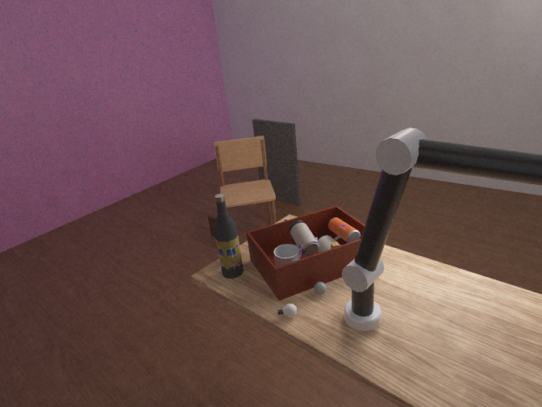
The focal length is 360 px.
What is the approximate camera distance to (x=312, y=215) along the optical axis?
1.395 meters

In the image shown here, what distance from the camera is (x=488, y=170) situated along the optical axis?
713 mm

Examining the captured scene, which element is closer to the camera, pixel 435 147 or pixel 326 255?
pixel 435 147

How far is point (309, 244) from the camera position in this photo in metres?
1.197

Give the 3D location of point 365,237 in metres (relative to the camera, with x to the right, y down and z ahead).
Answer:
(0.232, 0.082, 0.882)

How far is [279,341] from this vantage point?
213.5cm

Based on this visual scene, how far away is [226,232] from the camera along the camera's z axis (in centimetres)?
119.6

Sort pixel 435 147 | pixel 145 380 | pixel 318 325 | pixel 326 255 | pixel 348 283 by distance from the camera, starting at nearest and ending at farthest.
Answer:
pixel 435 147 < pixel 348 283 < pixel 318 325 < pixel 326 255 < pixel 145 380

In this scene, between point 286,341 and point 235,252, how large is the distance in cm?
112.1

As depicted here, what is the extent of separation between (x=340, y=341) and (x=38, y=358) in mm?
2086

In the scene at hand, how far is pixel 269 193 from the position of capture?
9.651 feet

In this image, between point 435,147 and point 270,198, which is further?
point 270,198

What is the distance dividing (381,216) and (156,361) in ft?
5.882

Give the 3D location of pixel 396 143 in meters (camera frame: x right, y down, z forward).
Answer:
(0.250, -0.119, 0.718)

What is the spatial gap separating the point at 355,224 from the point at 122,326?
1811mm

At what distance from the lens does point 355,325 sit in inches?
39.20

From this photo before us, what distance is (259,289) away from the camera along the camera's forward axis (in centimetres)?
120.7

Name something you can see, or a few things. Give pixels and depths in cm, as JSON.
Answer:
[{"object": "jar", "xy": [303, 238], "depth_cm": 121.6}, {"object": "bottle", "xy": [227, 241], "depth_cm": 121.2}, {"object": "can", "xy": [343, 230], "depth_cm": 124.7}, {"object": "bulb", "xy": [288, 310], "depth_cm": 105.7}]
